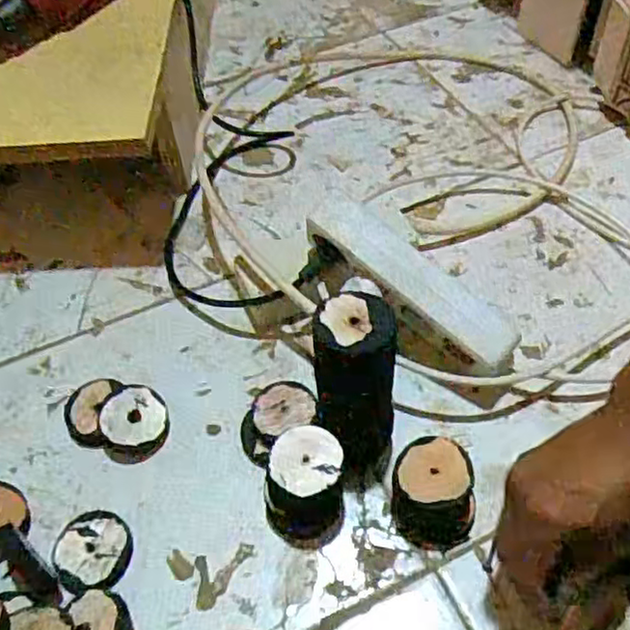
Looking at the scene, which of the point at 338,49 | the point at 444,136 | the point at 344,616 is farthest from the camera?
the point at 338,49

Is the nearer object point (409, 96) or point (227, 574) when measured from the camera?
point (227, 574)

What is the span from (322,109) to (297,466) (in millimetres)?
462

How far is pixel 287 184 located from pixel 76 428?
314mm

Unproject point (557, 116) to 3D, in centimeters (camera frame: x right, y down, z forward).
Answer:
(26.4, -21.7, 71.3)

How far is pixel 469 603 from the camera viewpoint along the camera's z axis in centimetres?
43.7

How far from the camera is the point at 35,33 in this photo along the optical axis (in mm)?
597

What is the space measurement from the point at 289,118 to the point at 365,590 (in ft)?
1.653

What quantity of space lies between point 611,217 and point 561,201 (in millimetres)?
47

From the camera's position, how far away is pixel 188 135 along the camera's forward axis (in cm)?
65.0

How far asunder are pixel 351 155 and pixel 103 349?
1.063ft

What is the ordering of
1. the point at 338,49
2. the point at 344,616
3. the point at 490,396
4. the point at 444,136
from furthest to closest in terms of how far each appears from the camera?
1. the point at 338,49
2. the point at 444,136
3. the point at 490,396
4. the point at 344,616

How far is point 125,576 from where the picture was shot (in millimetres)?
453

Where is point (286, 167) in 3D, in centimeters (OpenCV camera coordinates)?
(-3.0, -15.4, 69.1)

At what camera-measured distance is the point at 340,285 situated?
20.83 inches

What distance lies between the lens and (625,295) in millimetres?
565

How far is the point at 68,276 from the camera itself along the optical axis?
24.14 inches

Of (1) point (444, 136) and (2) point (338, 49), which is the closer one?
(1) point (444, 136)

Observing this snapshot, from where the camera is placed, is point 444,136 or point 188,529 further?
point 444,136

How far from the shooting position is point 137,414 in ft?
1.659

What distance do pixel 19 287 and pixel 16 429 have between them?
5.75 inches

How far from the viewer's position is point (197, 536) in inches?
18.61

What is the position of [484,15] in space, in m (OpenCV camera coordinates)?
(0.222, -0.390, 0.849)
